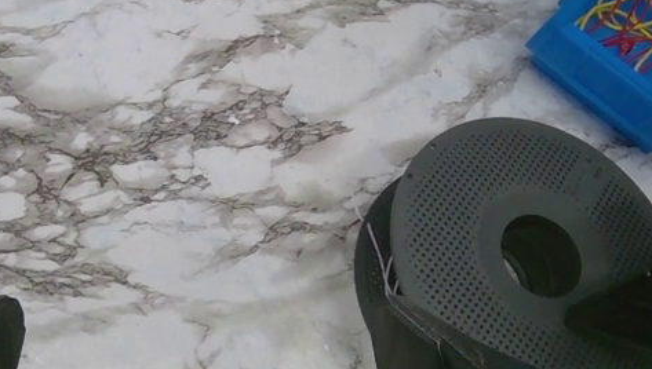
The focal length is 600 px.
Which of the two, the point at 200,309 or the point at 262,24, is further from the camera?
Answer: point at 262,24
please estimate depth for the point at 225,189
I need it in centimeters. Digits only.
Answer: 42.0
How far is the point at 338,28 to the point at 206,94? I need it in centimeters. Digits only.
Answer: 13.5
